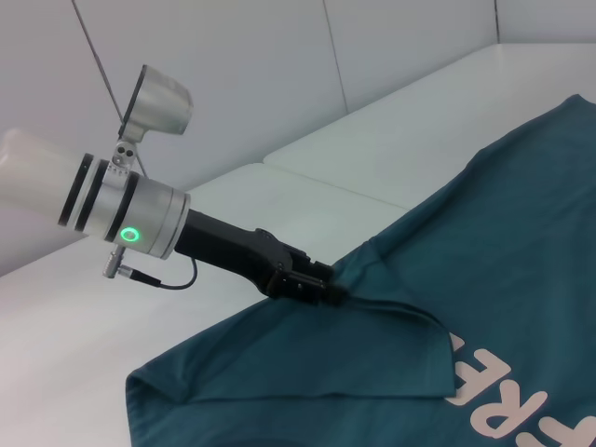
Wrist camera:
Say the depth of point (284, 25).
92.7 cm
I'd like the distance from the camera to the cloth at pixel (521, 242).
52.7 cm
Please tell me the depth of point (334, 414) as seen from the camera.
40.1 cm
